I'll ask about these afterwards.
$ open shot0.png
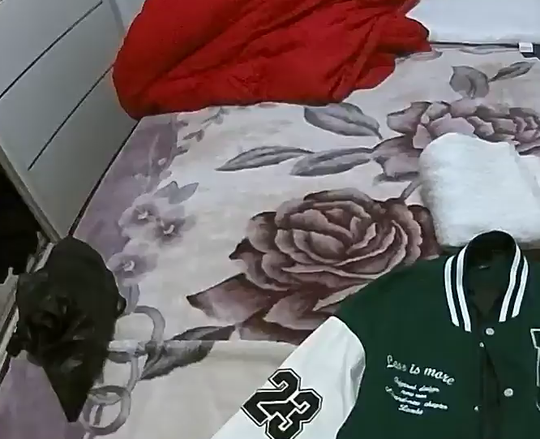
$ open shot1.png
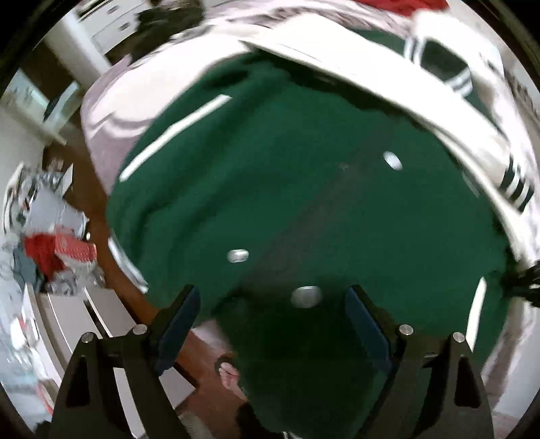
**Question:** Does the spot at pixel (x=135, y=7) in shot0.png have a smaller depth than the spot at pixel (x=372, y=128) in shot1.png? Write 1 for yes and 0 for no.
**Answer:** 0

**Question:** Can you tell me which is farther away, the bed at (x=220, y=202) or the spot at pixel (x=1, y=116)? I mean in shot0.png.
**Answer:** The spot at pixel (x=1, y=116)

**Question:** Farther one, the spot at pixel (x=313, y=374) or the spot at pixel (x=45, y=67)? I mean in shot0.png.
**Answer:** The spot at pixel (x=45, y=67)

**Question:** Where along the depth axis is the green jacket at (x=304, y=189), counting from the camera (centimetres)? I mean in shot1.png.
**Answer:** Roughly 17 cm

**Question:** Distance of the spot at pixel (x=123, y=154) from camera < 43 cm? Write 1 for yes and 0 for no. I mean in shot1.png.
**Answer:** 1

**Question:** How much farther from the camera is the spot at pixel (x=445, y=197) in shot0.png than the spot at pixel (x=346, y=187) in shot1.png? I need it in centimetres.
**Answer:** 78 cm

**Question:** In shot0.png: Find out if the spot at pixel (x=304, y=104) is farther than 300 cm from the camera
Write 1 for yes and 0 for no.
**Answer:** 0

